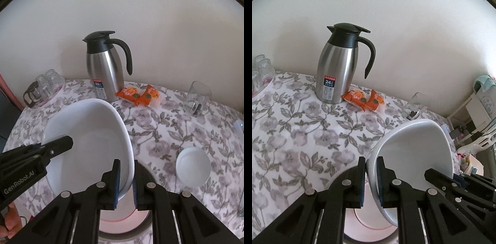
1. Which sits in front relative to the camera, the steel thermos jug at pixel (339, 71) or the large white oval dish at pixel (414, 149)? Reply in plain English.
The large white oval dish is closer to the camera.
2. From the steel thermos jug at pixel (339, 71), how far is the large white oval dish at pixel (414, 149)? Reply in plain English.
Roughly 28.8 cm in a straight line.
3. Measure the spot at pixel (294, 141) to the spot at pixel (453, 114), straight line. Reply in plain English.
I get 89.7 cm.
4. Tell me the distance from the camera to the spot at pixel (453, 114). Reply in plain English.
About 68.7 cm.
